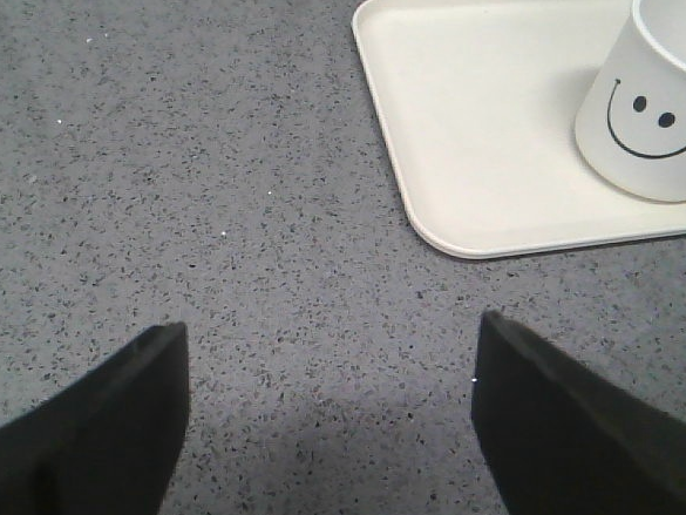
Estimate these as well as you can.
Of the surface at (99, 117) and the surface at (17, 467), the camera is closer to the surface at (17, 467).
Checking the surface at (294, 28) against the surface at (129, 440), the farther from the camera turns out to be the surface at (294, 28).
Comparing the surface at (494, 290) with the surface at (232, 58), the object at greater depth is the surface at (232, 58).
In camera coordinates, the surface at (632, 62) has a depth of 27.9 centimeters.
